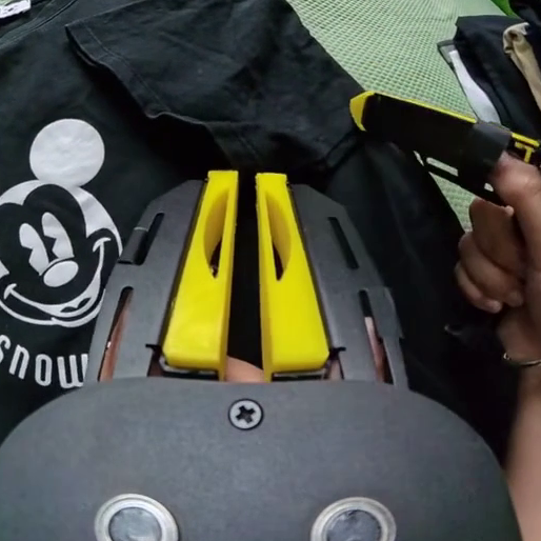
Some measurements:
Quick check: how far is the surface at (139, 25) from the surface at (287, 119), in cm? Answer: 13.4 centimeters.
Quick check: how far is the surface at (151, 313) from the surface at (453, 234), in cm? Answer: 22.9 centimeters.
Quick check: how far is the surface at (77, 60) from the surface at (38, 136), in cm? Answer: 6.6 centimeters.
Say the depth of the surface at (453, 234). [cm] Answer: 21.4 centimeters.
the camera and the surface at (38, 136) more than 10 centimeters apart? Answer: Yep.
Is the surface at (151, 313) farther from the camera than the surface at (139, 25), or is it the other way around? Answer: The surface at (139, 25).
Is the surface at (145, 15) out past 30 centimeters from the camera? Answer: Nope.
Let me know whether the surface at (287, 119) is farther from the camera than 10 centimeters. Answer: Yep.
